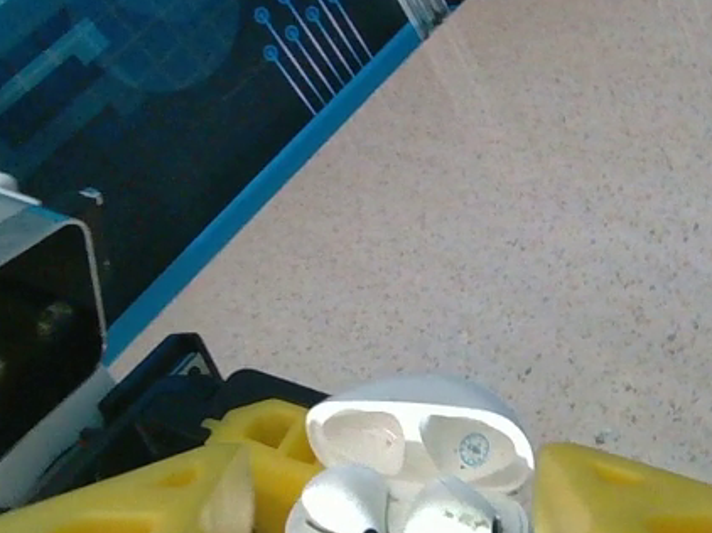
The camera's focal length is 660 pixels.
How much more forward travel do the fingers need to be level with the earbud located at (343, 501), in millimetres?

19 millimetres

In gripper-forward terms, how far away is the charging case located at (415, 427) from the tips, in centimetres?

3.1 centimetres

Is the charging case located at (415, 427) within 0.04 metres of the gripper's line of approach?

Yes

